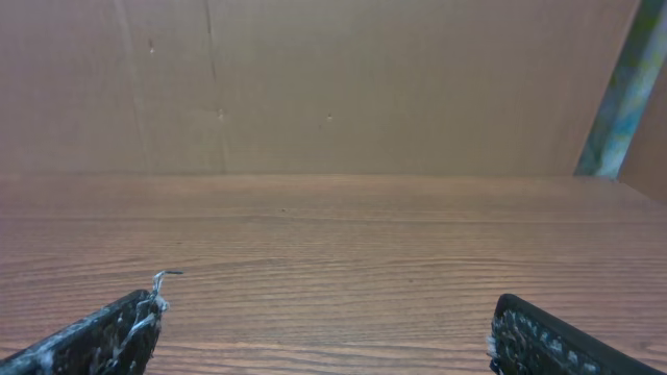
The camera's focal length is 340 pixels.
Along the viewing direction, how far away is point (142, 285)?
361 mm
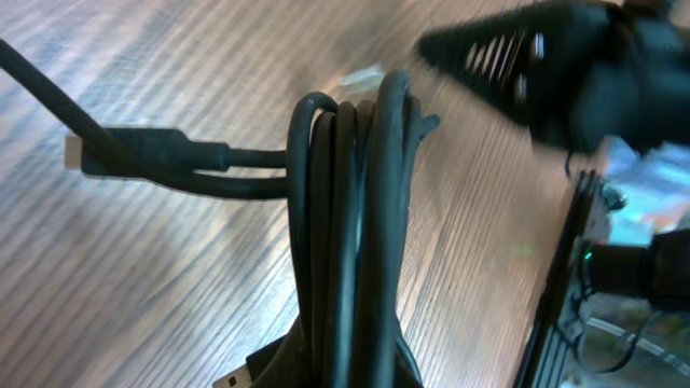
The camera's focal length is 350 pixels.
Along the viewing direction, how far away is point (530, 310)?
412 mm
